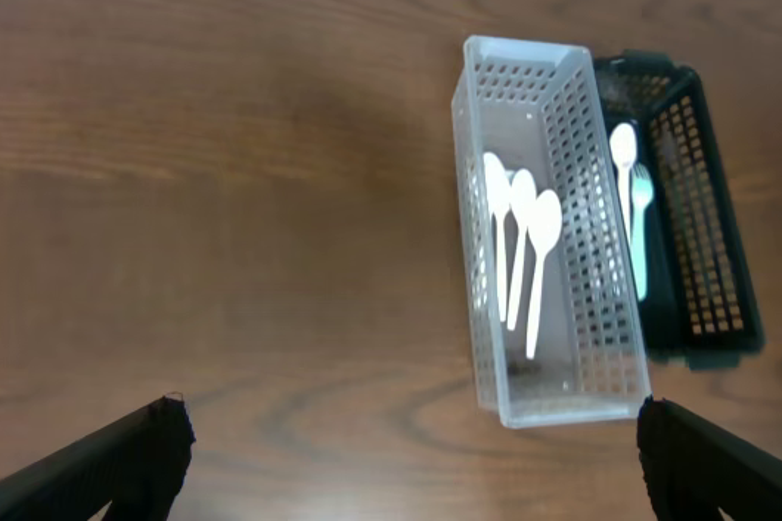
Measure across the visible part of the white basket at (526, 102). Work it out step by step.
Actual size: about 33.7 cm
Edges: (528, 42), (566, 422)
Size in the image = sqrt((566 - 528)^2 + (422 - 42)^2) = 382 px
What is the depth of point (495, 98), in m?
0.52
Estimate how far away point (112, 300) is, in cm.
39.9
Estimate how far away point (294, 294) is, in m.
0.43
